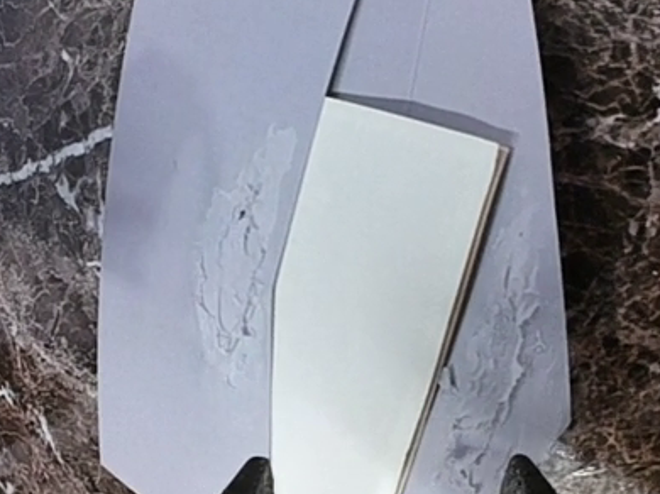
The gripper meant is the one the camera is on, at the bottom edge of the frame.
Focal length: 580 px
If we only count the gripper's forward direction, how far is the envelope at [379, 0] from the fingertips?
Approximately 3.3 inches.
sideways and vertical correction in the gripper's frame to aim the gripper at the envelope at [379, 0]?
Left by 0.1 inches and up by 2.7 inches.
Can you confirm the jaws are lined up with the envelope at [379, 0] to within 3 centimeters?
No
